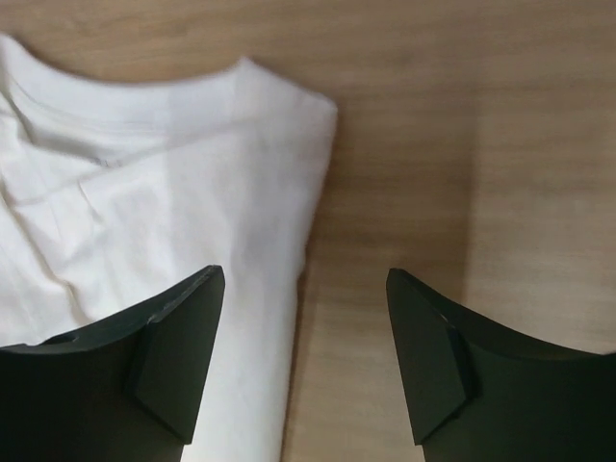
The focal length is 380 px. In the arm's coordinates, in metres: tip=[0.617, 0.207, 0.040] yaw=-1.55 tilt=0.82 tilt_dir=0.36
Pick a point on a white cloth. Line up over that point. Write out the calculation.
White cloth: pixel (138, 185)
Where the gripper would land: (312, 269)
Error right in the picture ≈ -0.089 m
Error up in the picture ≈ 0.035 m
Picture right, in the arm's axes = (cos(yaw), sin(yaw)) = (cos(-1.55), sin(-1.55)) = (0.021, -1.000)
Picture up, in the arm's axes = (-sin(yaw), cos(yaw)) = (1.000, 0.021)
Move = error right · picture right + error up · picture up = -0.089 · (0.021, -1.000) + 0.035 · (1.000, 0.021) = (0.033, 0.090) m
New position = tip + move = (0.617, 0.207) + (0.033, 0.090) = (0.650, 0.297) m
Length of the move = √(0.033² + 0.090²) = 0.096 m
Lined up already (within 0.02 m)? 0.096 ≥ 0.02, so no
